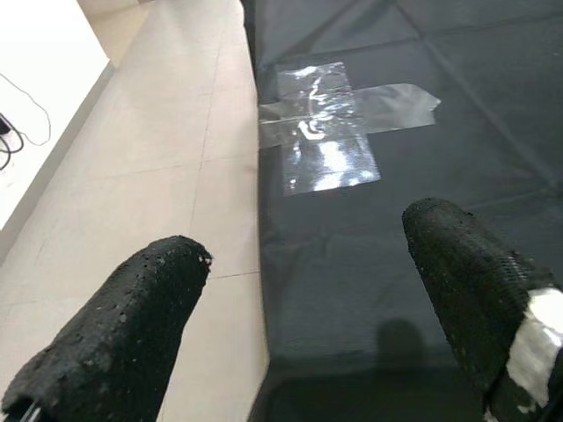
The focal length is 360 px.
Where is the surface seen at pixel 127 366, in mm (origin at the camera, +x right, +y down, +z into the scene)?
(-28, 26, 62)

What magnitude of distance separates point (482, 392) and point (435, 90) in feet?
0.77

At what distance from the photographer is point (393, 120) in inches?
9.49

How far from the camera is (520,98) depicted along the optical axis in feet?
0.77

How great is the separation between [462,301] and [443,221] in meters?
0.02

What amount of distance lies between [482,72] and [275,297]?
0.23 meters

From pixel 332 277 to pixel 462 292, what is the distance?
0.332 feet

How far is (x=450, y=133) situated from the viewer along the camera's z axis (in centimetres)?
22.4

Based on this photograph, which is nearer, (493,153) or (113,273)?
(113,273)

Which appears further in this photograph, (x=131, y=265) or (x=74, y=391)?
(x=131, y=265)

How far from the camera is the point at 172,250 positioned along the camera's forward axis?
8.7cm

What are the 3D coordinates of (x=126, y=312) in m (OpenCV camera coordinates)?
(-0.029, 0.018, 0.065)

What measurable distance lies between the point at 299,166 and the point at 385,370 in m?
0.13

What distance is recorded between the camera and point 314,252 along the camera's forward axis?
18.3cm

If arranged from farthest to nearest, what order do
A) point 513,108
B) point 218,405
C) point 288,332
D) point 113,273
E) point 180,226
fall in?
point 180,226 → point 218,405 → point 513,108 → point 288,332 → point 113,273

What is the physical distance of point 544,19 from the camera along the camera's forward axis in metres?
0.29

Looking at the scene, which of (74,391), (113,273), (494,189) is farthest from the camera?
(494,189)

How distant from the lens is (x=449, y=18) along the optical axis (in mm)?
321

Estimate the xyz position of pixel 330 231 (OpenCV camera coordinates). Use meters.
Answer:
(0.023, 0.009, 0.190)

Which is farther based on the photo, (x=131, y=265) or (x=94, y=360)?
(x=131, y=265)

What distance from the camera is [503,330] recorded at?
0.06 m

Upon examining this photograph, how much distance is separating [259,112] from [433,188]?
149 millimetres

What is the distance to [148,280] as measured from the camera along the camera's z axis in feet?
0.24
